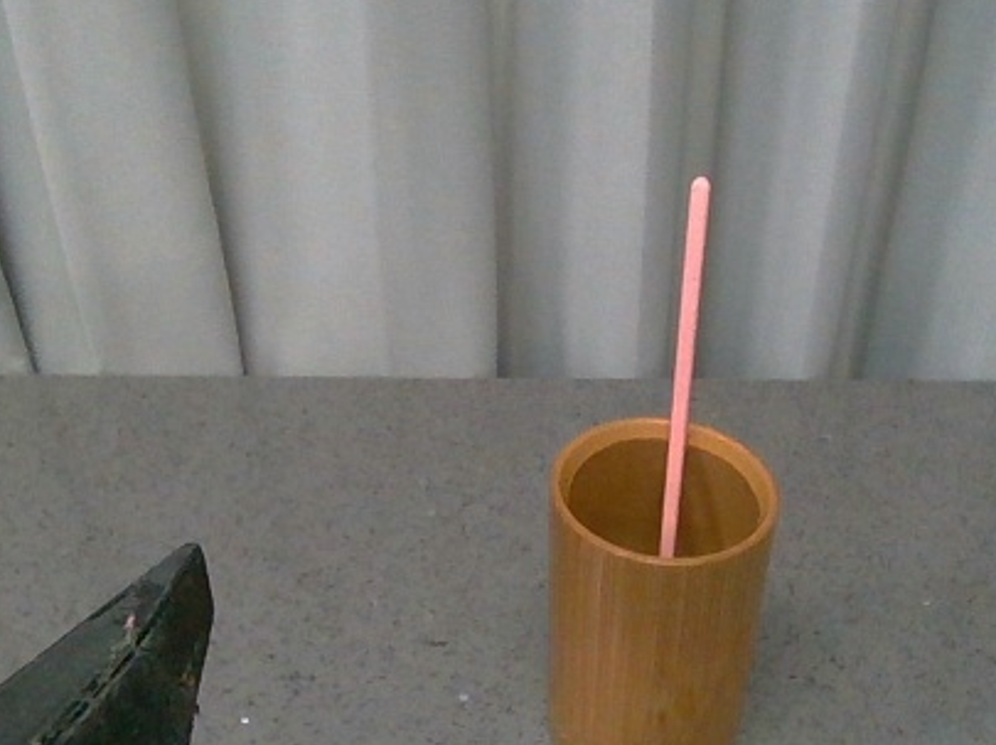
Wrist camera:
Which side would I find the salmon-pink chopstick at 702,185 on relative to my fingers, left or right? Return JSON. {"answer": "right"}
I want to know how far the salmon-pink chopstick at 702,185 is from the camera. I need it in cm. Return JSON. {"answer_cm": 37.7}
